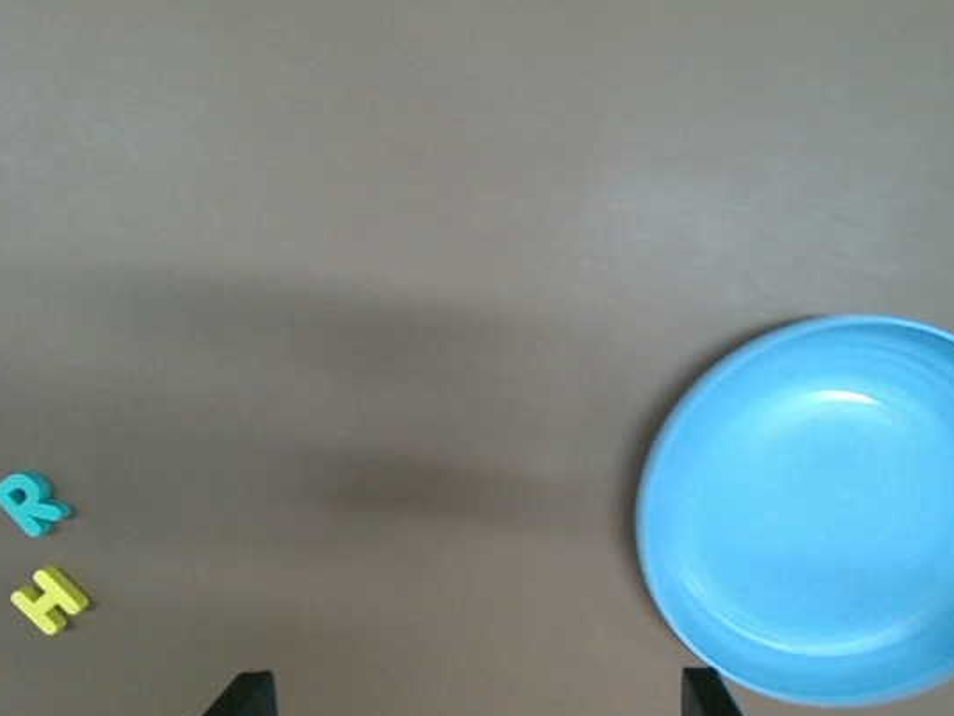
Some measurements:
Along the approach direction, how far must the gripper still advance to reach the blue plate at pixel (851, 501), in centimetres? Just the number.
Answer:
18.2
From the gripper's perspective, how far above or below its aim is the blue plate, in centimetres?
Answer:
0.2 up
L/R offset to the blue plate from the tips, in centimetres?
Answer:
17.7 to the right
